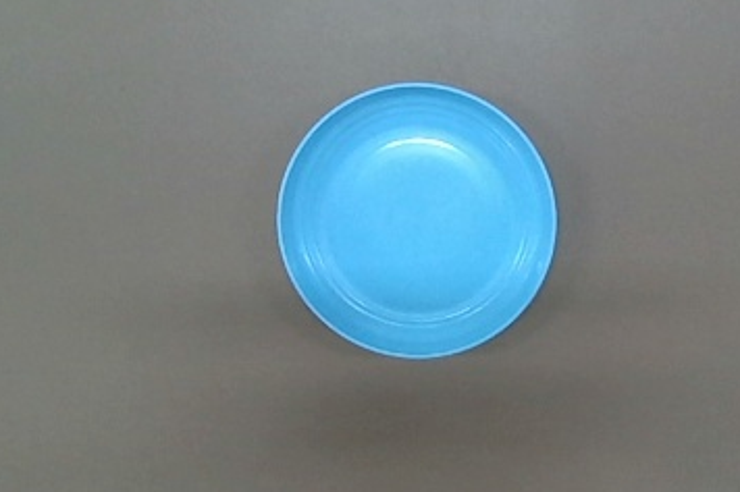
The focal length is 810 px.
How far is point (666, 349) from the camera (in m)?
0.616
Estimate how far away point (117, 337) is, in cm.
60.5
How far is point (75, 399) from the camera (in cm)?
61.3
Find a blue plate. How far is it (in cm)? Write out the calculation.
Position in the image: (418, 196)
Endpoints: (279, 221), (556, 221)
Size in pixels = 556 - 279 = 277 px
True size ≈ 19.6 cm
Distance from the camera = focal length × true size / size in pixels = 810 × 19.6 / 277 = 57.3 cm
